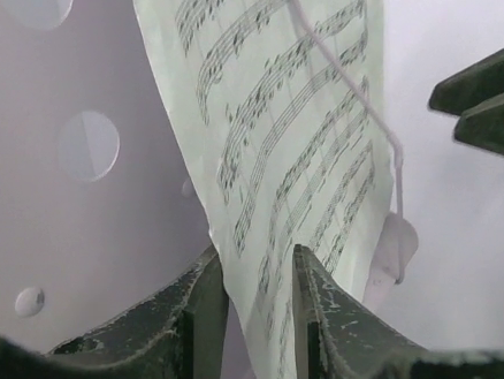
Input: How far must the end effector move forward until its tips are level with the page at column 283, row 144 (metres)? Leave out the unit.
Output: 0.061
